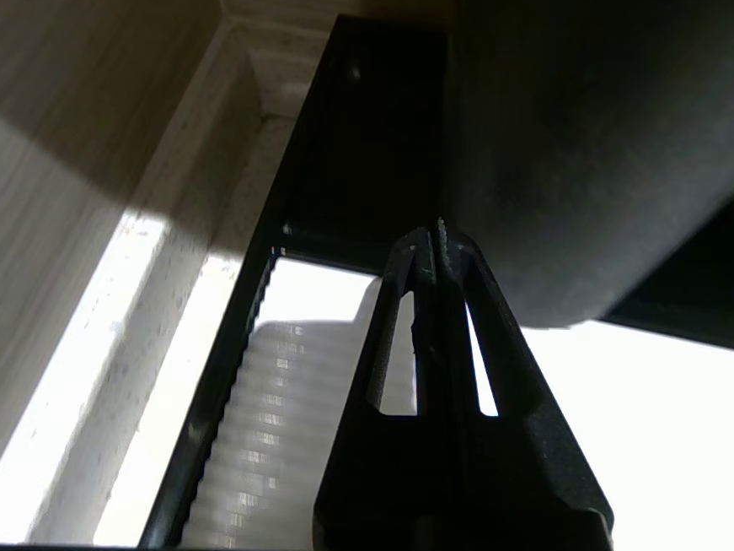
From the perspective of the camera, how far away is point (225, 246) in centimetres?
23.9

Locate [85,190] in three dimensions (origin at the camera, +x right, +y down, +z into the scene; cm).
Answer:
(-9.3, -2.8, 18.5)

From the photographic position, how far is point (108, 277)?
7.83 inches

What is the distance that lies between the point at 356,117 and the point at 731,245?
134 mm

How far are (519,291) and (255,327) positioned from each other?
7.7 cm

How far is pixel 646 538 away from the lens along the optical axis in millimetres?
136

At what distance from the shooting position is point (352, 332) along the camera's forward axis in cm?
16.2

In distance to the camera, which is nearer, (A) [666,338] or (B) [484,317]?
(B) [484,317]

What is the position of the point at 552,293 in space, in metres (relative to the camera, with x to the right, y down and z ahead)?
(0.049, 0.005, 0.143)

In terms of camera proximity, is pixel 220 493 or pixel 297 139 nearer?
pixel 220 493

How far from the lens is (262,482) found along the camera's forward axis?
0.474 ft

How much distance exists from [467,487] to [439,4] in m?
0.204

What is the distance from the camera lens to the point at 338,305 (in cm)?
16.6

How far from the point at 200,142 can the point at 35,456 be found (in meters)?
0.126

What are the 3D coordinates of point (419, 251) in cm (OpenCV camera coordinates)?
(1.2, -0.5, 12.6)

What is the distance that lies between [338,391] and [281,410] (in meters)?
0.017

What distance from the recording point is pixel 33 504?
0.552 ft

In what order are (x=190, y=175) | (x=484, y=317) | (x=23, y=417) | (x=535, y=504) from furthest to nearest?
(x=190, y=175) → (x=23, y=417) → (x=484, y=317) → (x=535, y=504)

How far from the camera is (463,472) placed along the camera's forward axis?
75mm

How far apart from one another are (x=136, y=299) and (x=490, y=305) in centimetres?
13.9

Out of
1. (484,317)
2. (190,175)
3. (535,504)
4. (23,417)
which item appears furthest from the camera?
(190,175)

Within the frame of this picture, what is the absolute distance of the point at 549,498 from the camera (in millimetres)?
71

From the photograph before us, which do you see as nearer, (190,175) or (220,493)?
(220,493)
